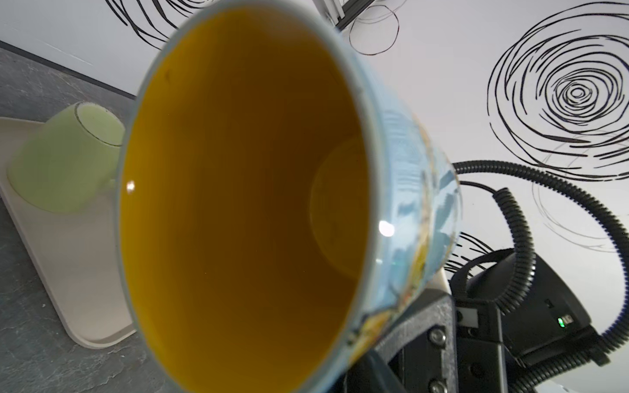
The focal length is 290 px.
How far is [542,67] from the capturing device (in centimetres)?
60.4

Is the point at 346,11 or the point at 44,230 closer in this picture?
the point at 44,230

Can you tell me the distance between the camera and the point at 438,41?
67.3cm

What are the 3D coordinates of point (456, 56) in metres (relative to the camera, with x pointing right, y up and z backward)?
(0.310, 0.290, -0.659)

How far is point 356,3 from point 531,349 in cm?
75.1

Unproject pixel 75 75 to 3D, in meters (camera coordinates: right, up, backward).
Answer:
(-0.405, 0.192, -0.468)

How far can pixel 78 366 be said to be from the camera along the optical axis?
259mm

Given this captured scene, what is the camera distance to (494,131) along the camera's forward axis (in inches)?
24.70

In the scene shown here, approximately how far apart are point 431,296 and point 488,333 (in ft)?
0.130

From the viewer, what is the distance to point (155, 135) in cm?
8.1

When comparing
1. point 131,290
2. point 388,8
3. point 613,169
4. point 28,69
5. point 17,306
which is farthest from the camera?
point 388,8

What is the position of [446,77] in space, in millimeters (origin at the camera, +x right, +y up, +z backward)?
(291, 247, -664)

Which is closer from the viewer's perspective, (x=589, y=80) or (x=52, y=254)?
(x=52, y=254)

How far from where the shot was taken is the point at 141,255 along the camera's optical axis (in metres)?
0.080

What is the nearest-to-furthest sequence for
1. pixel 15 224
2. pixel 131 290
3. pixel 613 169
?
pixel 131 290 < pixel 15 224 < pixel 613 169

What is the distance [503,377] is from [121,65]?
0.670 m

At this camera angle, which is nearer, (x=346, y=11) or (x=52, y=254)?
(x=52, y=254)

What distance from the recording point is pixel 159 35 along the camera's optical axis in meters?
0.529

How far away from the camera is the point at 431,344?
0.147m

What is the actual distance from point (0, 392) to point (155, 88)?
0.968ft

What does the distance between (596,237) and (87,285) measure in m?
0.803

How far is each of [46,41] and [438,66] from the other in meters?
0.736

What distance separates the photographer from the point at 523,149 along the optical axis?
60.8 centimetres
